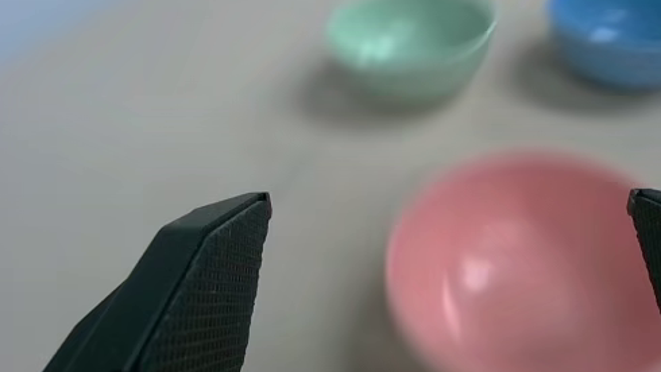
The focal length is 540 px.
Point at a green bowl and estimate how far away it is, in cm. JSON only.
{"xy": [412, 42], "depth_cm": 45.2}
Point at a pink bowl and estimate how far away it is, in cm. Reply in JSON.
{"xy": [520, 294], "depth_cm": 26.8}
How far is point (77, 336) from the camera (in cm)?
6.0
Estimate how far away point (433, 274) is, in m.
0.264
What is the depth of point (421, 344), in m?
0.215
